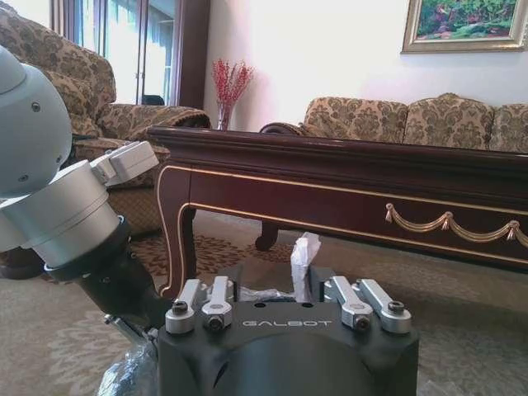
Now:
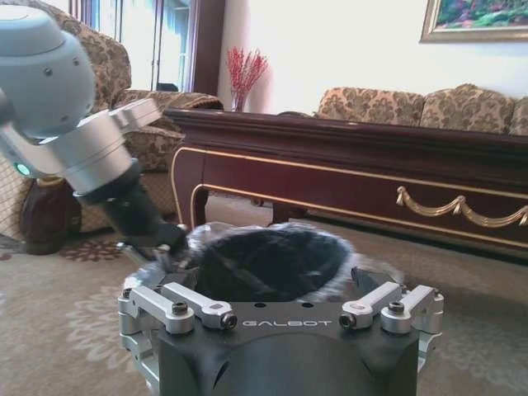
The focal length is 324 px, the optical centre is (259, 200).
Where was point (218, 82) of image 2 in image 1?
[204, 92]
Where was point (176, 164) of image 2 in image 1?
[161, 183]
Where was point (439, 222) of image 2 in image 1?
[428, 238]
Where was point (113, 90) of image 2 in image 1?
[97, 105]
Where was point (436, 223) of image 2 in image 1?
[426, 239]
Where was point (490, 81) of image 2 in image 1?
[468, 89]
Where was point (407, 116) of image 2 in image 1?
[392, 125]
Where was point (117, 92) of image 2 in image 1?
[101, 107]
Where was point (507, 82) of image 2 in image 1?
[486, 90]
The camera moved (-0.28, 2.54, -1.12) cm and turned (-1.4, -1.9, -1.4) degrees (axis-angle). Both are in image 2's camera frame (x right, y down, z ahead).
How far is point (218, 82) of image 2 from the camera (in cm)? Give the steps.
Same point in image 1: (204, 92)
Lens distortion: small
Corrected for the turn = (204, 92) rotated by (1.4, 1.9, 1.4) degrees = (217, 82)
Shift in x = 217 - 218 = -1 px, too small to triangulate
Depth by eye: about 323.9 cm
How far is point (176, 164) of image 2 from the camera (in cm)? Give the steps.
Same point in image 1: (161, 183)
Lens distortion: small
Corrected for the turn = (161, 183) rotated by (1.4, 1.9, 1.4) degrees = (173, 173)
Shift in y = 173 - 164 = 9 px, too small to triangulate
Depth by eye: about 92.3 cm
